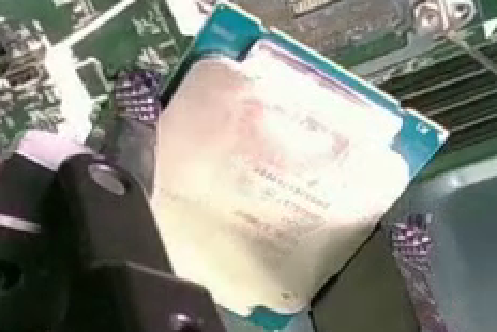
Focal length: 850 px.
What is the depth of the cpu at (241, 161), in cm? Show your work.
Real size ≈ 4.2 cm
Opposite edges: (162, 114), (366, 236)
Size in pixels = √((366 − 162)² + (236 − 114)²) = 238 px
Depth = focal length × real size ÷ size in pixels = 850 × 4.2 ÷ 238 = 15.0 cm
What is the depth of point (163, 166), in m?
0.143
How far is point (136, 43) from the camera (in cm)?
31.6
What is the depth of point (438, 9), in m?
0.301
